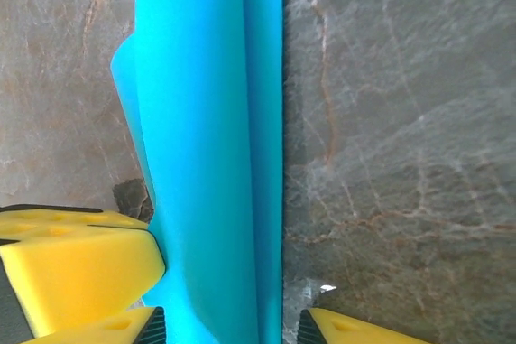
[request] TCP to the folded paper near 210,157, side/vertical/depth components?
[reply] left 0.5 centimeters; up 4.3 centimeters; forward 0.8 centimeters
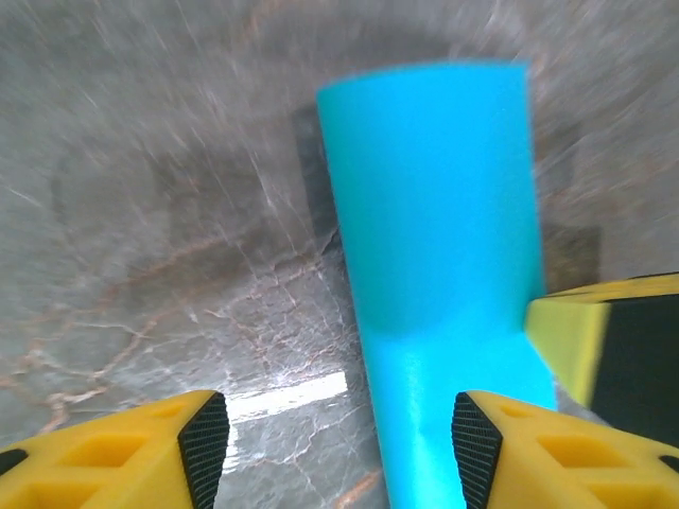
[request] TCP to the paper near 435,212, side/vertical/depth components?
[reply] right 2.9 centimeters; up 2.8 centimeters; forward 5.3 centimeters
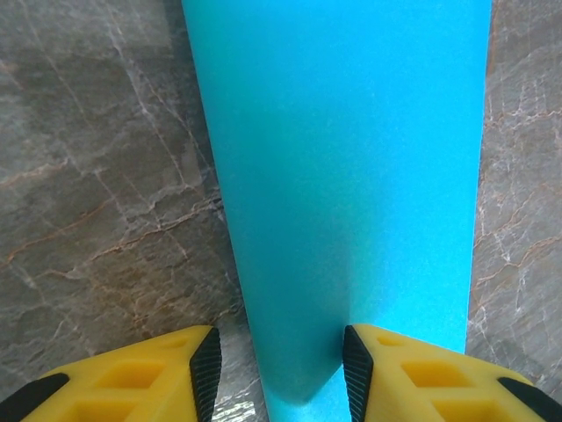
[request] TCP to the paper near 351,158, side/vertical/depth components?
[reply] right 1.8 centimeters; up 4.6 centimeters; forward 1.6 centimeters
